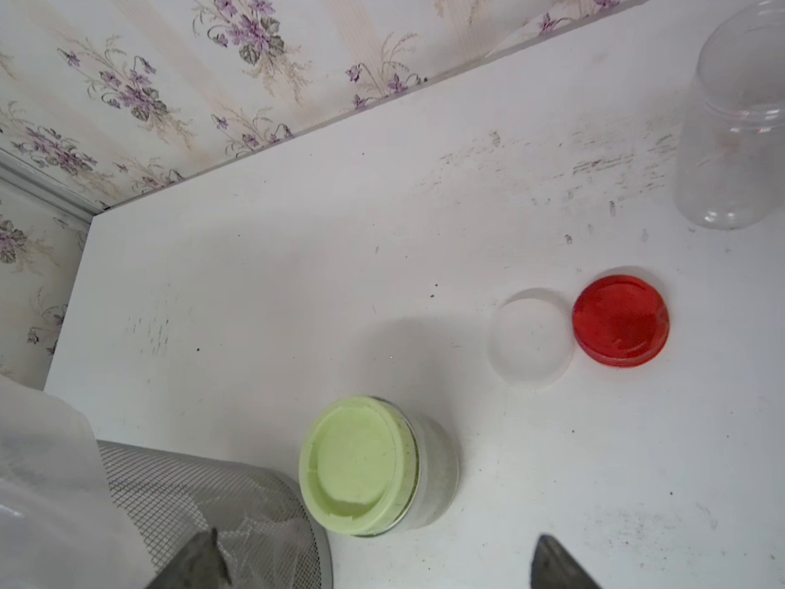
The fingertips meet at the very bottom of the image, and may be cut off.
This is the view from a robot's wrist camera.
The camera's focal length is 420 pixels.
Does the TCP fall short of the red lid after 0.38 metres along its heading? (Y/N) N
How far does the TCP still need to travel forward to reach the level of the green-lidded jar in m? 0.138 metres
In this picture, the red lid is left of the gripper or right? Right
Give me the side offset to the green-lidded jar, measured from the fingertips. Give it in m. Right by 0.002 metres
